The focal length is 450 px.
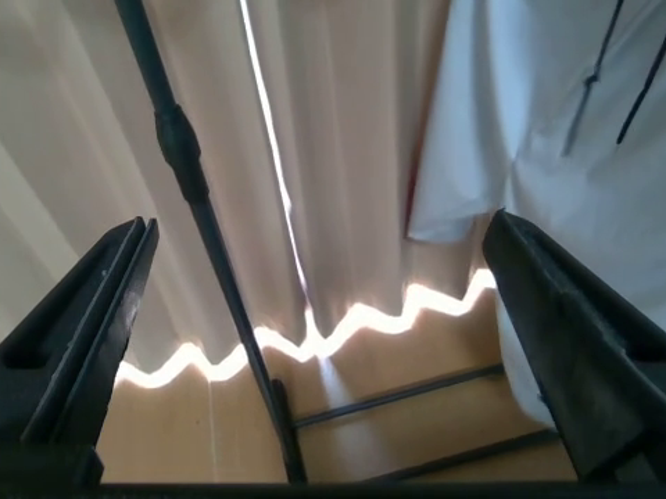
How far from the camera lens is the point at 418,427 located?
1.02 metres

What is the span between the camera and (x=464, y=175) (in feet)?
2.65

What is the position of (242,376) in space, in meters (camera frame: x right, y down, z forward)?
(-0.228, 0.315, 1.094)

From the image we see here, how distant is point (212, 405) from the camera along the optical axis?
1.02 metres

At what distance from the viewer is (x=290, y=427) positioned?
1014 mm

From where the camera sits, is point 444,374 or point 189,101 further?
point 444,374

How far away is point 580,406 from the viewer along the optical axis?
0.454ft

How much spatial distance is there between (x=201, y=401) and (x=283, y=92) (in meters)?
0.73

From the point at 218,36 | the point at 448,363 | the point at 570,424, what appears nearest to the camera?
the point at 570,424

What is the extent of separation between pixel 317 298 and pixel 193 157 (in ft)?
2.10

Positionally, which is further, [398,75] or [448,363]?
[448,363]

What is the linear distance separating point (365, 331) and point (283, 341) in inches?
8.71

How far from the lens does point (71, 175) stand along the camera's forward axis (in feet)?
2.17

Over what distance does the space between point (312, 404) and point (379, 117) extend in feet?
2.21

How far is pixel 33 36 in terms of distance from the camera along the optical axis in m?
0.52

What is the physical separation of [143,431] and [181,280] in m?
0.40

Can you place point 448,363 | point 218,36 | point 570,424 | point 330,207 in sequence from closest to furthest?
point 570,424 < point 218,36 < point 330,207 < point 448,363

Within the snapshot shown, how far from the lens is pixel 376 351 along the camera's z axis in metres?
1.14

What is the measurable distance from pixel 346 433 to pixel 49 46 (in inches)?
35.97

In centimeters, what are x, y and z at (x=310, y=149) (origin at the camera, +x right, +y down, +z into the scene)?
(-4.0, -16.4, 73.0)

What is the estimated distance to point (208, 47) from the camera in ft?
1.92

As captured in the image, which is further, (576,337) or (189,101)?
(189,101)

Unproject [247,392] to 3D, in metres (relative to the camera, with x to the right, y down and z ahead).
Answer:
(-0.208, 0.346, 1.061)
